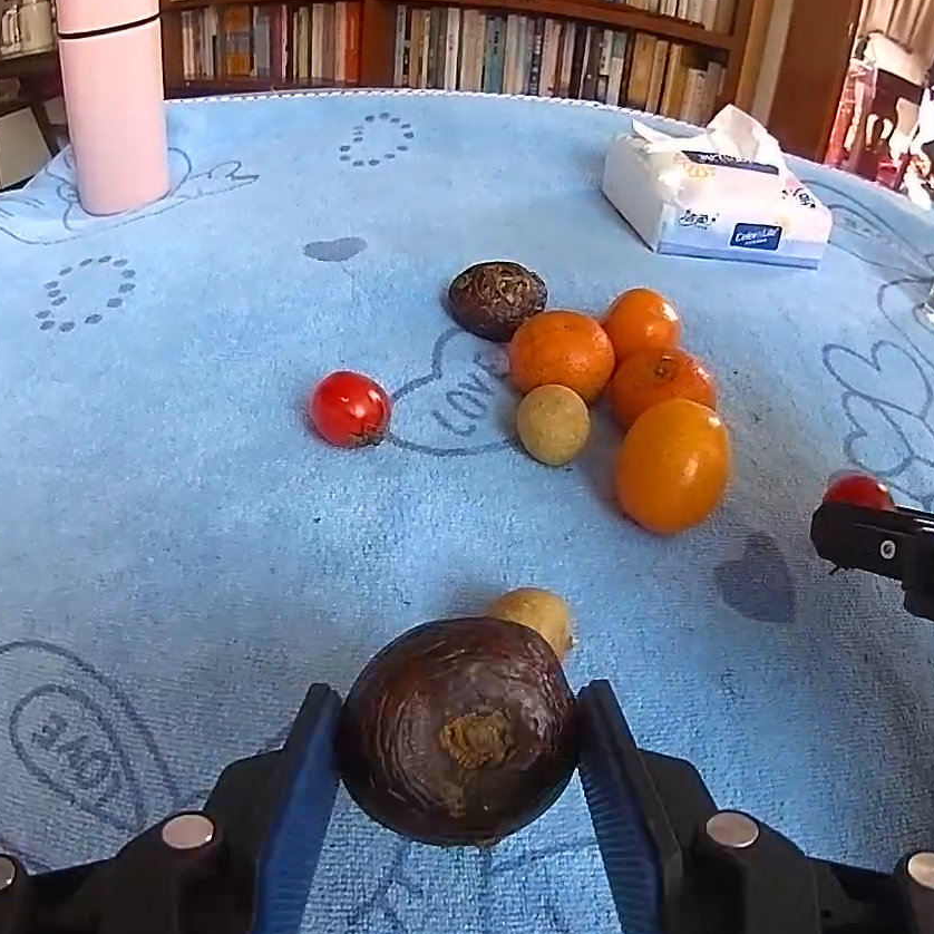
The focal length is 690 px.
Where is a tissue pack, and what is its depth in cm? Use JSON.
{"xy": [710, 194], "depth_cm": 33.5}
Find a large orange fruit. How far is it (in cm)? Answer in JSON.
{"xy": [673, 466], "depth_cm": 20.2}
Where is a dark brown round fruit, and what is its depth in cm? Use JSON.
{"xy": [456, 747], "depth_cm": 10.5}
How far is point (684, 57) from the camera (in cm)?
101.1
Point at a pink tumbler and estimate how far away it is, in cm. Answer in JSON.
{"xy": [109, 18], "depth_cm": 27.0}
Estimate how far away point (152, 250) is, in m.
0.308
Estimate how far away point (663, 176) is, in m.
0.336
